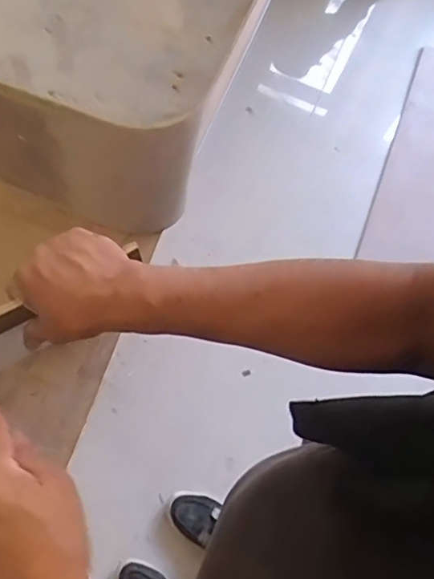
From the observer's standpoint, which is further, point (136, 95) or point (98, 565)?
point (98, 565)

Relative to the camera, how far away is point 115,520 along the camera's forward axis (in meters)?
1.350

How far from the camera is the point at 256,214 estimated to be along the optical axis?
2153 mm

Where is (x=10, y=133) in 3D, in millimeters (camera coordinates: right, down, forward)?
(-248, -188, 574)

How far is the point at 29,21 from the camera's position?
525mm

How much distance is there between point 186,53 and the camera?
0.534 metres

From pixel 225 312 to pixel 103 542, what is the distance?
1.135 meters

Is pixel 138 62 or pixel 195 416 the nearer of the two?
pixel 138 62

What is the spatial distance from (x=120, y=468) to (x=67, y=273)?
108.0 cm

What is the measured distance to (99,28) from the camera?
53.1cm

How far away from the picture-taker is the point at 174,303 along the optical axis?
39.5 centimetres

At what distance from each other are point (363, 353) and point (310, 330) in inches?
1.54

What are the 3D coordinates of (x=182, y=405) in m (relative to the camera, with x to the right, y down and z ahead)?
(-0.096, 0.286, 1.370)

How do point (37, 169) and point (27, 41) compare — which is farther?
point (37, 169)

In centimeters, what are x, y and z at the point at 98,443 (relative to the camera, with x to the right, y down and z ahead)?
(-31.6, 39.2, 138.0)

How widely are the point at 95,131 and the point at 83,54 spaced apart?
0.288ft

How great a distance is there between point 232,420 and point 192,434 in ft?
0.366

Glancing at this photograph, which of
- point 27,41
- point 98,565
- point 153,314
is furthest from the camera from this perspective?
point 98,565

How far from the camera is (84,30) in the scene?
0.527 meters

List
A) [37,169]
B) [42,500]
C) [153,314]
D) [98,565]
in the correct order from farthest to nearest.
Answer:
[98,565] > [37,169] > [153,314] > [42,500]

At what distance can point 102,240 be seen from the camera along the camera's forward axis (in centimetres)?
44.2

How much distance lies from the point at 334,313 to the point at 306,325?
2.1 cm

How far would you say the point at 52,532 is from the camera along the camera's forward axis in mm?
338
